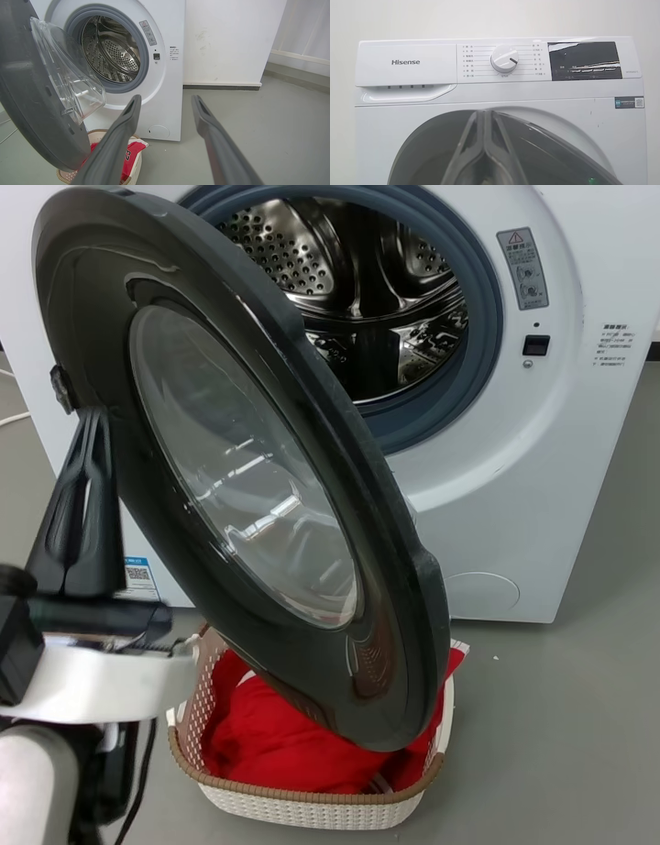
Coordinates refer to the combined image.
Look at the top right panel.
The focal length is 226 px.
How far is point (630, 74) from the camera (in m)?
0.466
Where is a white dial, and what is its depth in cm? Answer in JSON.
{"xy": [503, 59], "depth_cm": 44.3}
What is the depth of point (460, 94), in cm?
45.1
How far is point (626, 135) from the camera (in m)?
0.475
